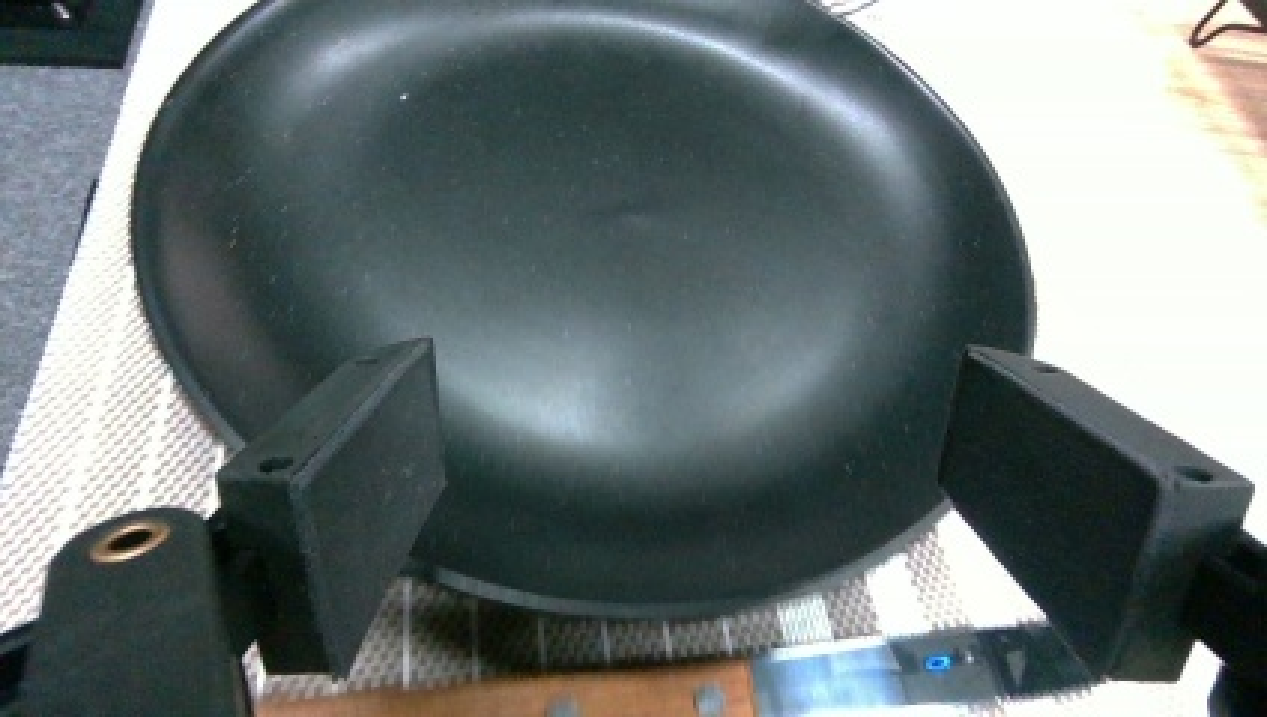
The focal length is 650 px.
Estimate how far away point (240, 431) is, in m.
0.108
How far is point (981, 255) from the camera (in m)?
0.173
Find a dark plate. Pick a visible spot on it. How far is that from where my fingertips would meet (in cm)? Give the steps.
Where the fingertips would meet: pixel (688, 402), depth ≈ 11.4 cm
Dark plate: pixel (652, 195), depth ≈ 19.2 cm
Ahead = object depth - fingertip depth = 19.2 - 11.4 = 7.8 cm
Right of the fingertips ≈ -0.4 cm
Down from the fingertips ≈ -5.6 cm
Distance = √(ahead² + right² + down²) = √(7.8² + (-0.4)² + (-5.6)²) = 9.6 cm
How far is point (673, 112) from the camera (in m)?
0.208
